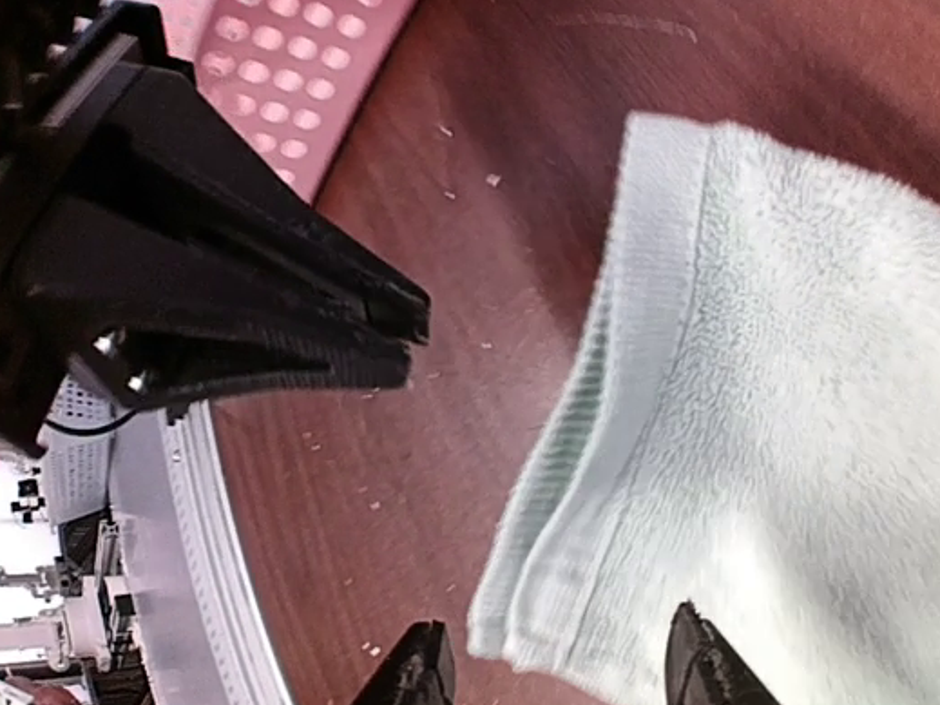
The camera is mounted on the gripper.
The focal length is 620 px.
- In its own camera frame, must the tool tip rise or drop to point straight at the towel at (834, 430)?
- Up
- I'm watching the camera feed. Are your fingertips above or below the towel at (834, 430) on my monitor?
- Below
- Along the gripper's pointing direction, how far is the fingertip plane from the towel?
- 0.025 m
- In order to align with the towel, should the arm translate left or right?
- Right
